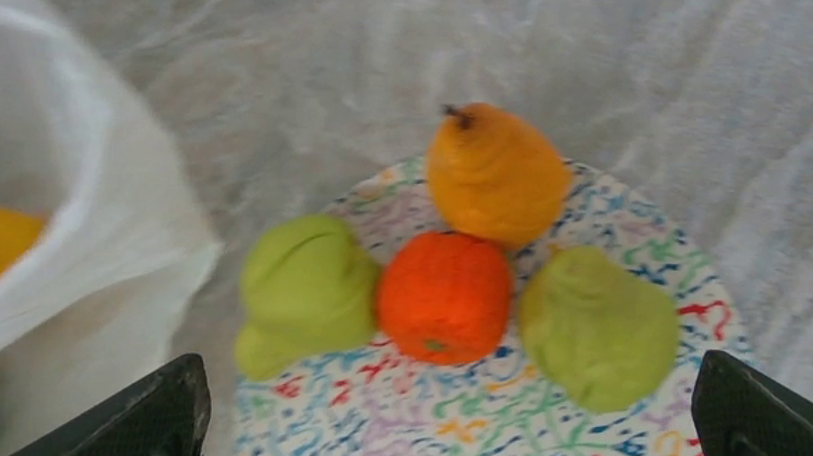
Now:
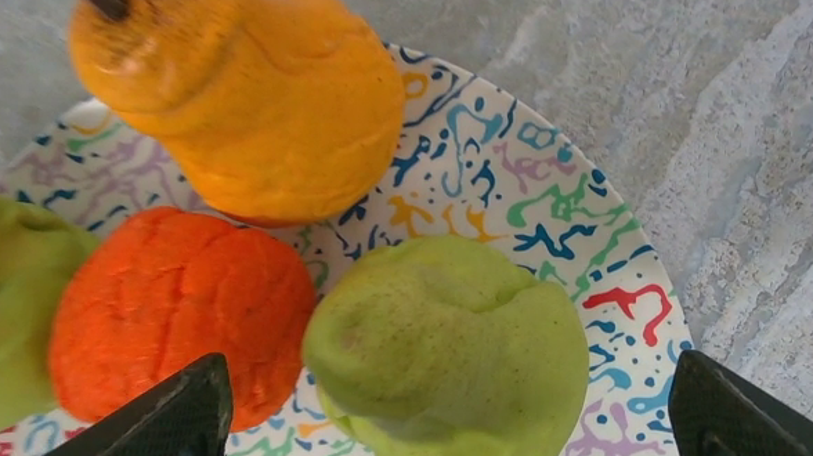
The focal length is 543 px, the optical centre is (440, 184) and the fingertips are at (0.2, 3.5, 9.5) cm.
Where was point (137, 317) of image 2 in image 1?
[436, 277]
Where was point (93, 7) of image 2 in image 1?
[457, 122]
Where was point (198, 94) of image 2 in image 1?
[491, 163]
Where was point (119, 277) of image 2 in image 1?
[423, 259]
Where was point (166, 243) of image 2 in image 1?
[447, 245]
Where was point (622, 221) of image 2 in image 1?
[697, 261]
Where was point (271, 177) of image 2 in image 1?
[504, 214]
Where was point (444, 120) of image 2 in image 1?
[582, 199]
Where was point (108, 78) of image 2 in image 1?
[455, 153]
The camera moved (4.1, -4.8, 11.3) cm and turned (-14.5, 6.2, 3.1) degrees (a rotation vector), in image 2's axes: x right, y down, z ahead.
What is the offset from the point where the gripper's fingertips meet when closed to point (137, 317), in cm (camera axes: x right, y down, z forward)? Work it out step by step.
Same point in image 1: (436, 277)
Lens distortion: small
With the camera's turn undone = (436, 277) rotated by (14.5, -6.2, -3.1) degrees = (378, 140)
Disparity in x = 378 − 137 = 241 px
Pixels from centre = 378 − 440 = -62 px
Depth = (focal length × move right − pixels from centre × move ahead) / disparity = (543 × 4.1 − (-62) × 11.3) / 241 = (2226.3 − (-700.6)) / 241 = 2926.9 / 241 = 12.1 cm
Right of the camera = (x − centre x) × depth / focal length = (137 − 440) × 12.1 / 543 = -6.8 cm
Down from the camera = (y − centre y) × depth / focal length = (317 − 184) × 12.1 / 543 = 3.0 cm
From the fingertips = (right, down, depth) − fingertips = (-6.8, 3.0, 12.1) − (0.2, 3.5, 9.5) = (-7.0, -0.5, 2.6) cm
Would closing now pinch that exact spot? no
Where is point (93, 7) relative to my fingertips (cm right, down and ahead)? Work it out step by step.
Same point in image 1: (457, 122)
Lens distortion: small
With the camera's turn undone = (457, 122) rotated by (14.5, -6.2, -3.1) degrees = (390, -24)
Disparity in x = 390 − 93 = 297 px
Pixels from centre = 390 − 440 = -50 px
Depth = (focal length × move right − pixels from centre × move ahead) / disparity = (543 × 4.1 − (-50) × 11.3) / 297 = (2226.3 − (-565)) / 297 = 2791.3 / 297 = 9.4 cm
Right of the camera = (x − centre x) × depth / focal length = (93 − 440) × 9.4 / 543 = -6.0 cm
Down from the camera = (y − centre y) × depth / focal length = (7 − 184) × 9.4 / 543 = -3.1 cm
From the fingertips = (right, down, depth) − fingertips = (-6.0, -3.1, 9.4) − (0.2, 3.5, 9.5) = (-6.2, -6.6, -0.1) cm
Would closing now pinch that exact spot? no
